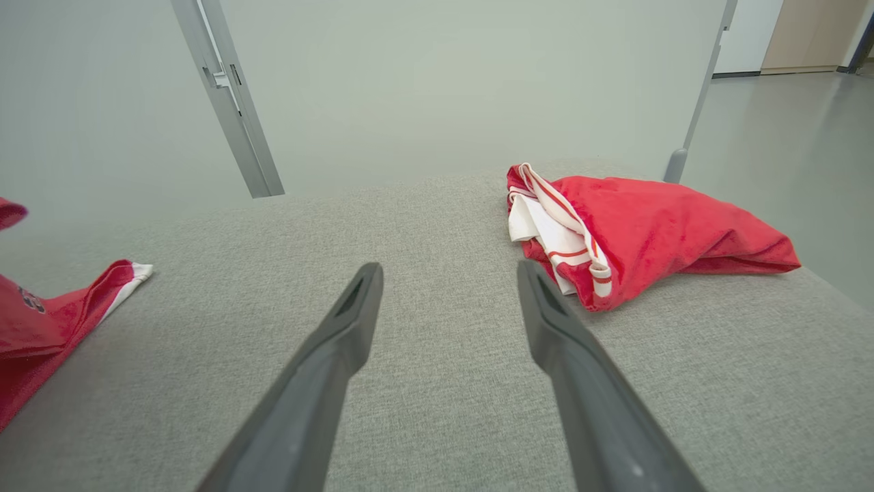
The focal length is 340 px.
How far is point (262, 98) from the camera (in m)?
0.639
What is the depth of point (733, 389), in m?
0.184
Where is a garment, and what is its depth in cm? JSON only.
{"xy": [614, 233], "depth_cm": 24.5}
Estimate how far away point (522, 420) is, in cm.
17.8
